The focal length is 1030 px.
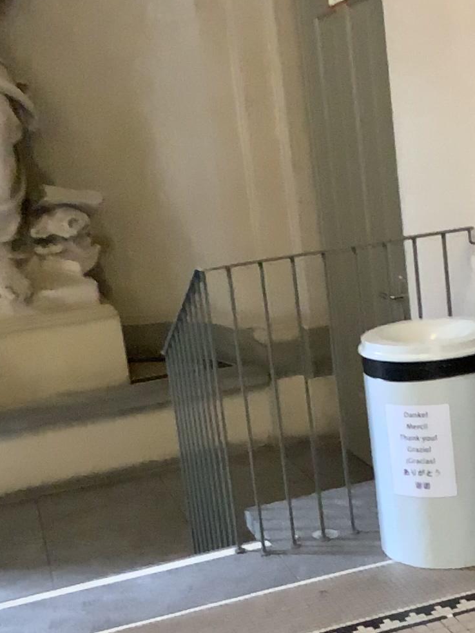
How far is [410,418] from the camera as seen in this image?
3033mm

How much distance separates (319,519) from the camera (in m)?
3.64

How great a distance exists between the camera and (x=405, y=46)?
3.69 m

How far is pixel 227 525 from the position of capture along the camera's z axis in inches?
143

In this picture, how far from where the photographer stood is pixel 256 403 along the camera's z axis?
11.3ft

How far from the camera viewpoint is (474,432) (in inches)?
123

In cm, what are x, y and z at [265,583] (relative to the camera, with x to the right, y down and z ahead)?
(9, 85, 328)

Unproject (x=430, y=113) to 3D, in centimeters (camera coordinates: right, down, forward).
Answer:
(68, -71, 362)

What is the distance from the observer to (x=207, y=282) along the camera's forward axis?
340cm

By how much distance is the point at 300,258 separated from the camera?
346 centimetres

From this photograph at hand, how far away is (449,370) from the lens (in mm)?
3045
